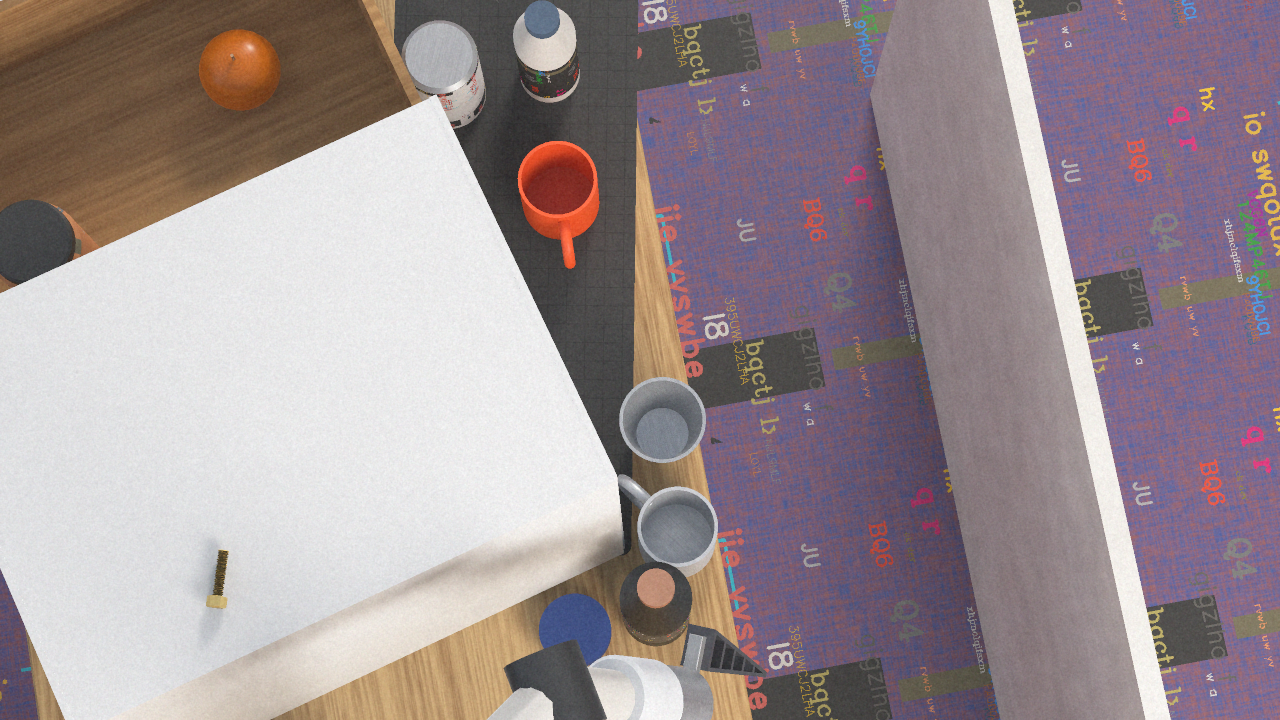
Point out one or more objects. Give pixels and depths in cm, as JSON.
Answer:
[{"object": "mug", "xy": [673, 526], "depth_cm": 229.4}, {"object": "bottle", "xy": [546, 52], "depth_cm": 224.0}]

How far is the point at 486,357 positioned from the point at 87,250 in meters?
0.316

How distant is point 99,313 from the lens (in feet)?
6.084

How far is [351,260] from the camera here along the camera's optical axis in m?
1.860

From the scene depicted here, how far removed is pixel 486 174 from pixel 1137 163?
1026 millimetres

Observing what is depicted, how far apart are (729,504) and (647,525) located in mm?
722

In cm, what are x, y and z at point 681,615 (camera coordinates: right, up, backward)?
(3.4, -20.9, -213.5)

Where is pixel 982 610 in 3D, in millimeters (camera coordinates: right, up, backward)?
(387, -283, -2946)

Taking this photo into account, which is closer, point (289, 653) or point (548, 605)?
point (289, 653)

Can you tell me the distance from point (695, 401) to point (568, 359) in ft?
0.470

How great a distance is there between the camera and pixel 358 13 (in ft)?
6.731

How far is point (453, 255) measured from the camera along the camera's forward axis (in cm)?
186.0

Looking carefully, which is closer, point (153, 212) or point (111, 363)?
point (111, 363)

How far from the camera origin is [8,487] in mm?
1833

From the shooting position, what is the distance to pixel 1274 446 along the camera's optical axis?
301.8cm

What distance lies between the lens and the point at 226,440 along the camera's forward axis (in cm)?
183.7

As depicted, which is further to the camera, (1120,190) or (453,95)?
(1120,190)

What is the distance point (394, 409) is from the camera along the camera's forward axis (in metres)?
1.841
